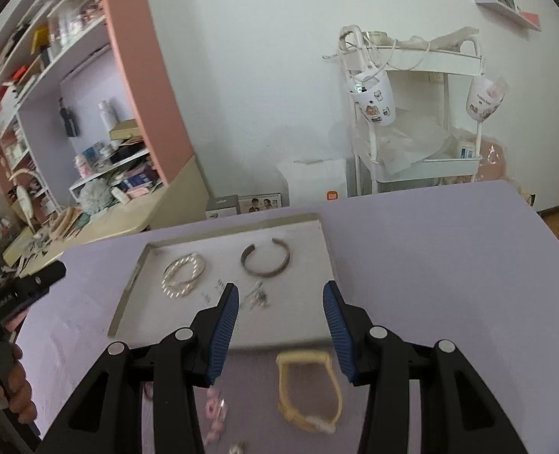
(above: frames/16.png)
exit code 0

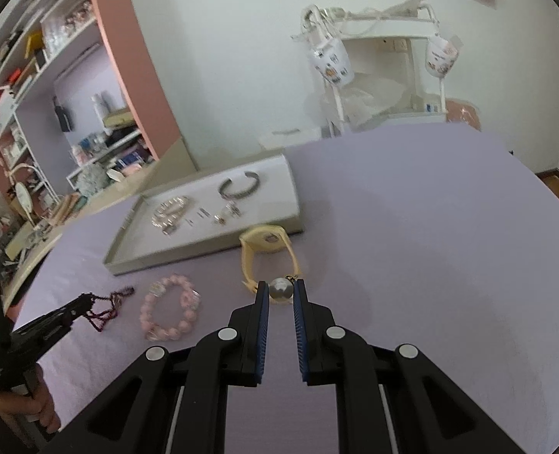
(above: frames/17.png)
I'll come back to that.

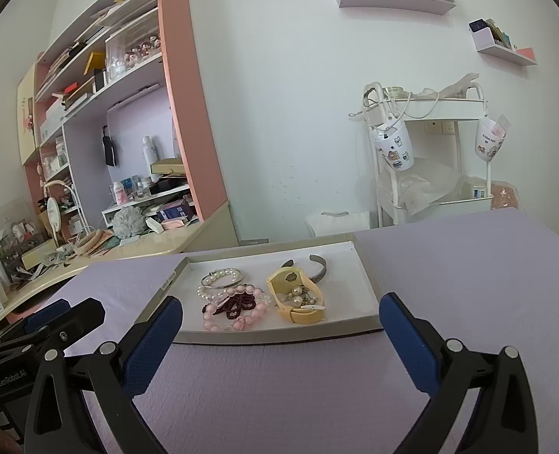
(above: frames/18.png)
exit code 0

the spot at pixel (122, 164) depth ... 897 millimetres
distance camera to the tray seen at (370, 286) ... 257 millimetres
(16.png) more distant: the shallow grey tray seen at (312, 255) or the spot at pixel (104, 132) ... the spot at pixel (104, 132)
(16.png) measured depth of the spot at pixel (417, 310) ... 212 millimetres
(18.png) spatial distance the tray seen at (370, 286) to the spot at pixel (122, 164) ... 1111 millimetres
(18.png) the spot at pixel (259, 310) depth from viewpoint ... 271 millimetres
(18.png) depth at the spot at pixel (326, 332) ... 206 millimetres
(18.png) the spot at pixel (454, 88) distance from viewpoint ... 434 millimetres
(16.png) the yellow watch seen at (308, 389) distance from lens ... 178 millimetres
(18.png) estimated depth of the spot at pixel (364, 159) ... 818 millimetres
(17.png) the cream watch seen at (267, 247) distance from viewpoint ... 240 millimetres
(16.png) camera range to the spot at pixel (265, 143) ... 810 millimetres
